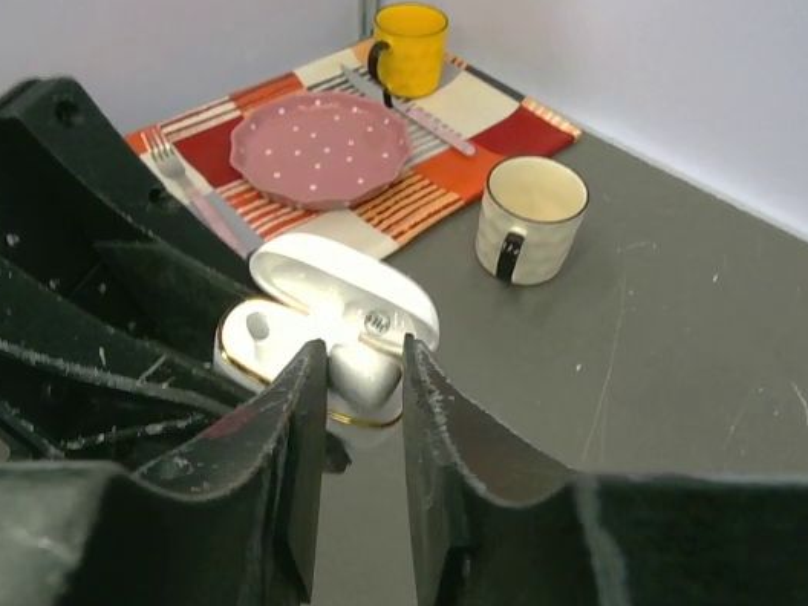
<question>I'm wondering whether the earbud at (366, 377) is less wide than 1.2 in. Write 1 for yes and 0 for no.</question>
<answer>1</answer>
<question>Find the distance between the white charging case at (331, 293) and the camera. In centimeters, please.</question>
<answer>I'd say 16.1 cm.</answer>
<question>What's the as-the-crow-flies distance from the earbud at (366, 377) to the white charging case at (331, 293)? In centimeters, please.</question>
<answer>~2.5 cm</answer>
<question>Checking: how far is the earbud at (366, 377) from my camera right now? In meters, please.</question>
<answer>0.151 m, roughly.</answer>
